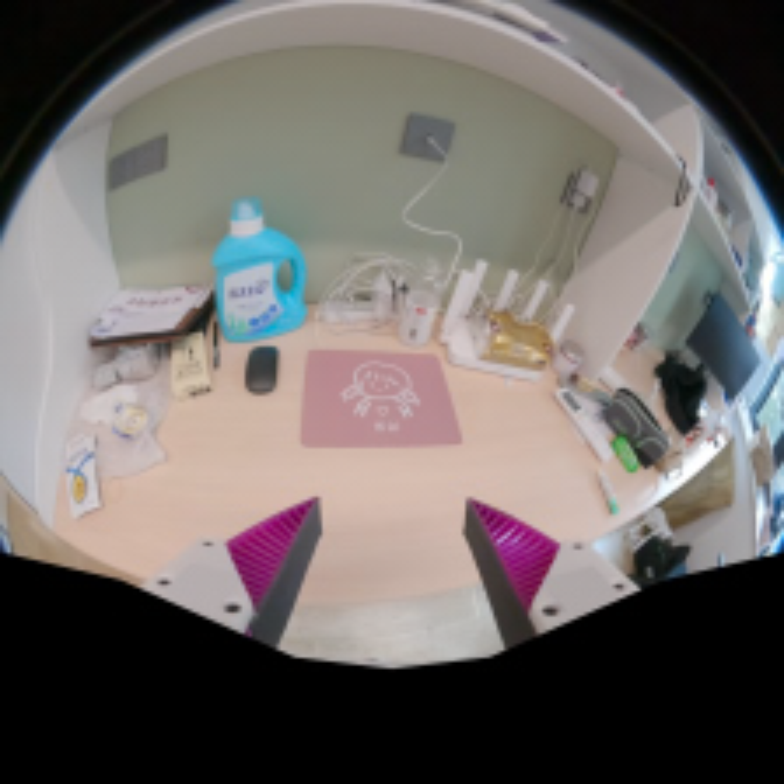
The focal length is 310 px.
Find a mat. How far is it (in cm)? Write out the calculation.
Position in the image: (379, 397)
Edge pixels: (302, 399), (449, 399)
Span in pixels = 449 − 302 = 147 px
Physical span ≈ 25.9 cm
Distance from the camera = focal length × physical span / span in pixels = 310 × 25.9 / 147 = 54.6 cm
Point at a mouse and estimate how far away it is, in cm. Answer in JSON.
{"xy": [260, 369], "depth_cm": 48.7}
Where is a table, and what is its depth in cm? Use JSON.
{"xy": [211, 491], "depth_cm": 36.1}
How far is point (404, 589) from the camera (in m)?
0.330
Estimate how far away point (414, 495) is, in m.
0.422
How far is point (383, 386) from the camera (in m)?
0.544
